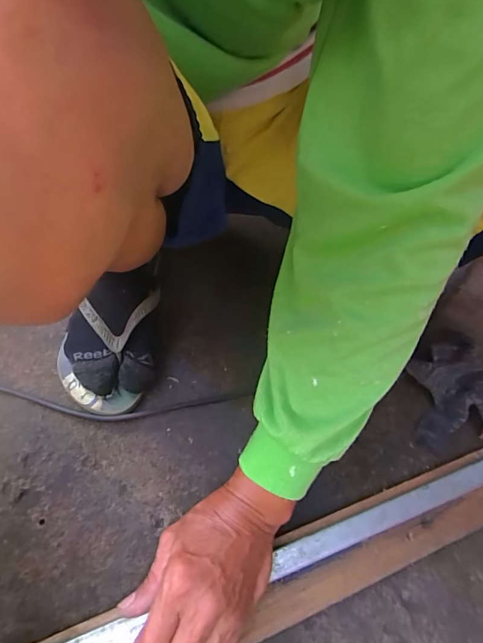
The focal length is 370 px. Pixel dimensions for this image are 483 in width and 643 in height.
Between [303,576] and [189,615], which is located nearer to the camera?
[189,615]

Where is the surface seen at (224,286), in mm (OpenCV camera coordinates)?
(-22, -42, 473)

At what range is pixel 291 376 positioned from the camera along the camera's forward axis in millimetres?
277

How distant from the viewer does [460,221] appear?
0.21 metres

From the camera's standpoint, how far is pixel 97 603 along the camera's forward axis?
30.0 centimetres

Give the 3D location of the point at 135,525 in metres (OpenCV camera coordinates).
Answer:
(-0.100, 0.195, 0.338)

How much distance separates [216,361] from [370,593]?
27.4cm

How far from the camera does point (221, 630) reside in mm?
240

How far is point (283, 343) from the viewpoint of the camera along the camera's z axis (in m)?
0.28

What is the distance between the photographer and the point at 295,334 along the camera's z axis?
272 mm

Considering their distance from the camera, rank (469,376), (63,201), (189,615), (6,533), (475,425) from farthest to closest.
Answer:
(469,376) > (475,425) > (6,533) > (189,615) > (63,201)

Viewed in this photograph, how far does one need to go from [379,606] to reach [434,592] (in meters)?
0.05

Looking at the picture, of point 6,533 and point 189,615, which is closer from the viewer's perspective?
point 189,615

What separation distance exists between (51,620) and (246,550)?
17.8cm

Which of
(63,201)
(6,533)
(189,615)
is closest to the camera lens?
(63,201)

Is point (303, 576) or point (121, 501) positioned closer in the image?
point (303, 576)

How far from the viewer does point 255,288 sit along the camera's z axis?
1.497 ft

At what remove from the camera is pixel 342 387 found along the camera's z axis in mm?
251

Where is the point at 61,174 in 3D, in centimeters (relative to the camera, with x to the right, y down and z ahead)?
(-4.5, -3.6, 9.3)

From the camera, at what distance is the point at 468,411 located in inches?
15.82

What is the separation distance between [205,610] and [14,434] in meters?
0.27

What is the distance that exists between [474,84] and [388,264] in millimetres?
91

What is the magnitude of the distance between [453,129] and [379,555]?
0.34 m
